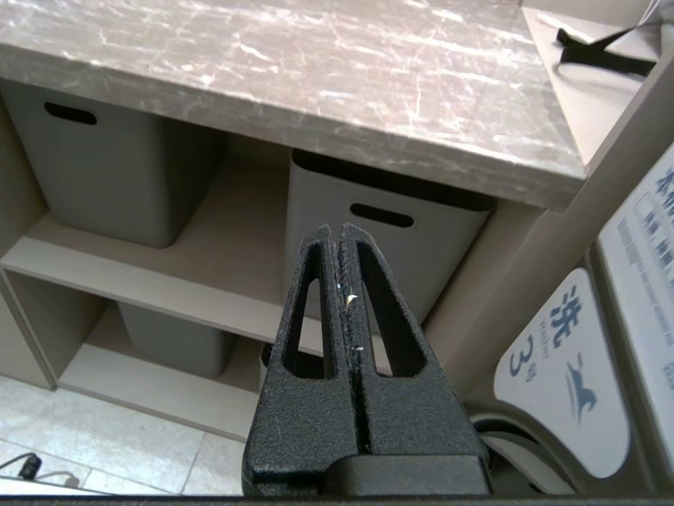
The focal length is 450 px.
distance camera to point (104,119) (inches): 23.6
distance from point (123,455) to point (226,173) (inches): 25.8
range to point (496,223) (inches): 21.2
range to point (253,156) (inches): 39.9
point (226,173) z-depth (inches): 37.8
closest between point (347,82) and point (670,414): point (670,414)
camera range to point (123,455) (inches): 37.2
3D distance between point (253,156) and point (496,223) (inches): 24.8
